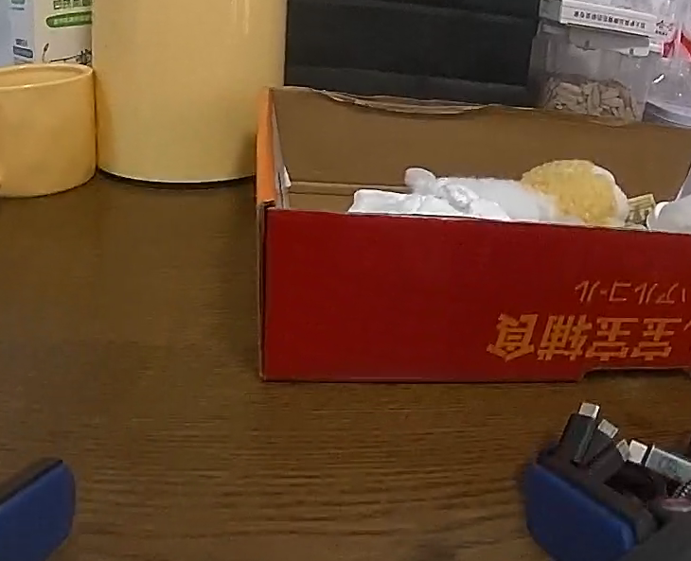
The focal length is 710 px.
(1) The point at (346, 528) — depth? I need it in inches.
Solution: Looking through the camera, the point at (346, 528) is about 7.9 inches away.
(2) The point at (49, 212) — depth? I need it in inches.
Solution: Looking through the camera, the point at (49, 212) is about 16.3 inches away.
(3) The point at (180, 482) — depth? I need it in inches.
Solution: Looking through the camera, the point at (180, 482) is about 8.4 inches away.
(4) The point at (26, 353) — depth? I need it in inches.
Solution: Looking through the camera, the point at (26, 353) is about 10.6 inches away.
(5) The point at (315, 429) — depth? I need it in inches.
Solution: Looking through the camera, the point at (315, 429) is about 9.6 inches away.
